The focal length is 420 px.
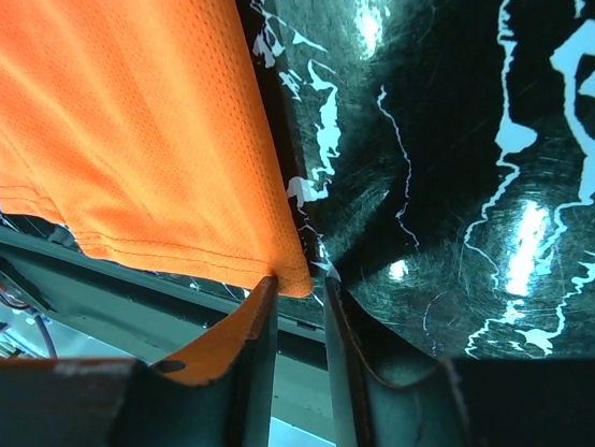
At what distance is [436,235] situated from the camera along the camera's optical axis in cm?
10.9

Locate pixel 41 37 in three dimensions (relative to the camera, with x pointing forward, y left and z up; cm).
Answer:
(11.7, 7.1, 5.2)

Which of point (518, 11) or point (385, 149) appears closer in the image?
point (518, 11)

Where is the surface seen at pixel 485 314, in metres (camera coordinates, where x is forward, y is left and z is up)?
(0.122, -0.056, -0.027)

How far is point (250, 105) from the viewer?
0.329ft

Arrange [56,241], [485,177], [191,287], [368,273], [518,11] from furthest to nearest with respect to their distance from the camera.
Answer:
[56,241]
[191,287]
[368,273]
[485,177]
[518,11]

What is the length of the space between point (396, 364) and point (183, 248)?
0.11 m

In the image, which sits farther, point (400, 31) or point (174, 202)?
point (174, 202)

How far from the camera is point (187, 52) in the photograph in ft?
0.31

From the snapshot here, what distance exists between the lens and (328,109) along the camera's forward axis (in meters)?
0.10

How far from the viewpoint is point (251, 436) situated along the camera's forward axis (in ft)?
0.31

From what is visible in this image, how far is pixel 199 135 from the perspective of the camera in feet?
0.37

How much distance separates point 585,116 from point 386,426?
6.2 cm

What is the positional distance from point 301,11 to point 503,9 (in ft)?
0.12

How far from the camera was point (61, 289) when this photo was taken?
33.8 cm

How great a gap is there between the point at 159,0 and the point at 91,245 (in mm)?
120

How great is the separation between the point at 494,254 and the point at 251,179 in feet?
0.22

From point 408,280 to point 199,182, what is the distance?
71mm

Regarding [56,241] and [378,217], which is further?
[56,241]

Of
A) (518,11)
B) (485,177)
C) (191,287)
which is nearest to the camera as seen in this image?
(518,11)

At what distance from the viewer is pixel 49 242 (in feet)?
0.89

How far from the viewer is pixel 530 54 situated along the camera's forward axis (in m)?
0.07

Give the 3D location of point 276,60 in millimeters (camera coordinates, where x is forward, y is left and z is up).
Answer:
(92, 5, 36)
